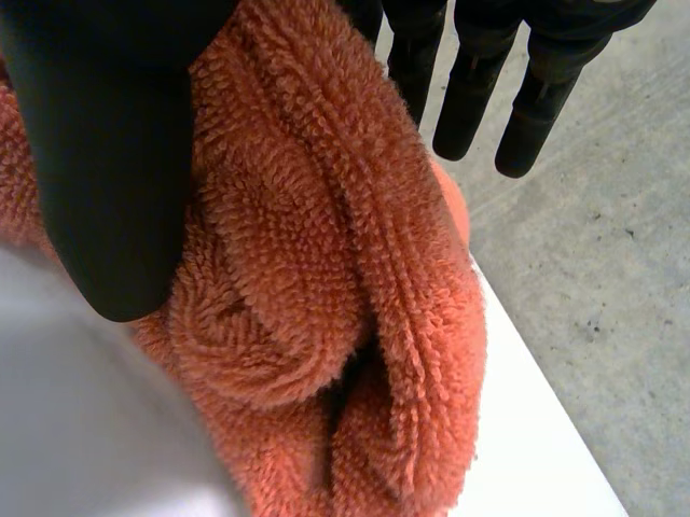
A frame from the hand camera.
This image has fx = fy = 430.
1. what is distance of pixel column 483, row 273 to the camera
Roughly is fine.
57 centimeters.
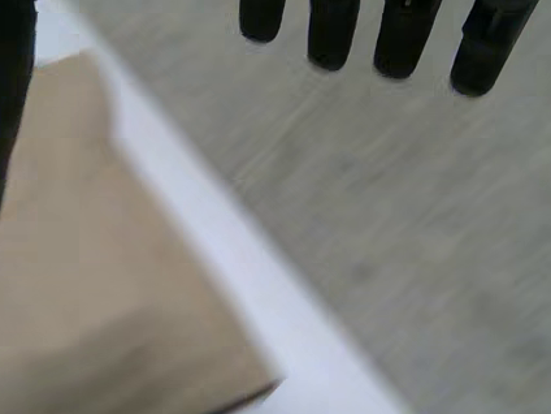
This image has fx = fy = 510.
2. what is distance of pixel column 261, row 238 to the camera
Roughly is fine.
69 centimeters.
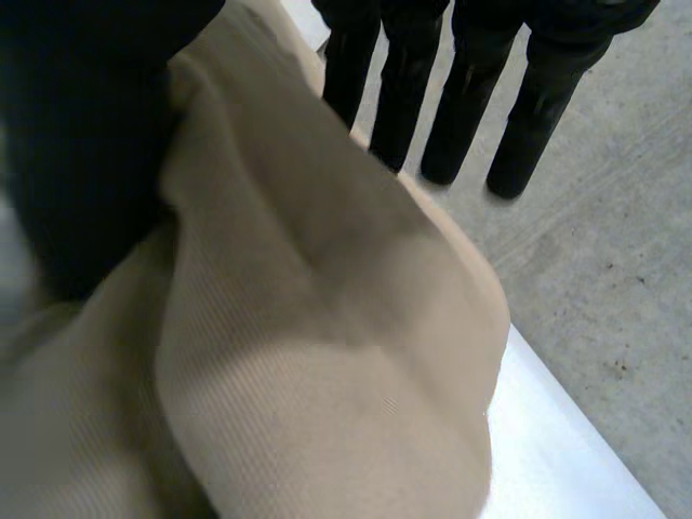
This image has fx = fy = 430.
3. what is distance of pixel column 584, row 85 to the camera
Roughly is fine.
62 centimeters.
